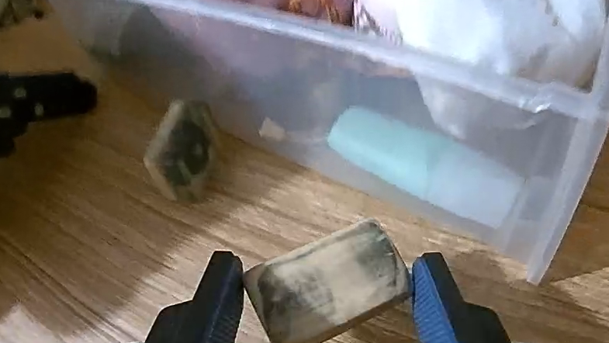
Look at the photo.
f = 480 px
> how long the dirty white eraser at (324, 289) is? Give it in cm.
3.9 cm
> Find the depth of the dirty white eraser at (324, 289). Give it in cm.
11.6 cm
